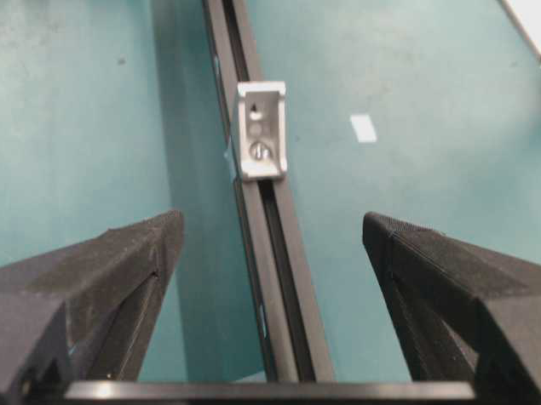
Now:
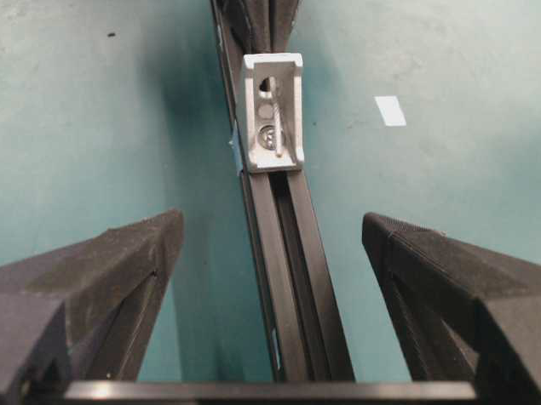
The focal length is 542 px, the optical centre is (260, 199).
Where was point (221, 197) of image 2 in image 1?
[217, 203]
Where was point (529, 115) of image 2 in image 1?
[484, 132]
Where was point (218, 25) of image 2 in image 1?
[215, 57]
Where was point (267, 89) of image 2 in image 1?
[257, 111]
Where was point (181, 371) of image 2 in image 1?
[184, 349]
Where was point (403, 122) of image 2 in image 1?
[374, 139]
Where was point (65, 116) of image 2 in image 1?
[79, 133]
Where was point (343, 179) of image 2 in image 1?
[322, 187]
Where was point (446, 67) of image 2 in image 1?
[412, 90]
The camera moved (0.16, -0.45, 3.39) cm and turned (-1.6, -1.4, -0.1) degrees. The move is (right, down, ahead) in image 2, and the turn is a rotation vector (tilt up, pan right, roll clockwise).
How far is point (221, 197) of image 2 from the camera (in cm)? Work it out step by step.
In image 1: (217, 203)
Lens distortion: small
Without the rotation = (217, 203) rotated by (1.6, 1.4, 0.1) degrees = (230, 188)
Parallax in x = 230 - 221 = 9 px, too small to triangulate
Depth by eye ≈ 21.3 cm
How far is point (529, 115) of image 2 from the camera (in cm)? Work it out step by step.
In image 1: (484, 132)
Lens distortion: small
Without the rotation = (484, 132) rotated by (1.6, 1.4, 0.1) degrees = (501, 116)
Parallax in x = 501 - 529 = -28 px
Pixels from centre = 501 - 260 = 241 px
Depth = (focal length * move right - pixels from centre * move ahead) / parallax = (542 * 0.16 - 241 * 3.39) / (-28) = (86.72 - 816.99) / (-28) = -730.27 / (-28) = 26.1 cm
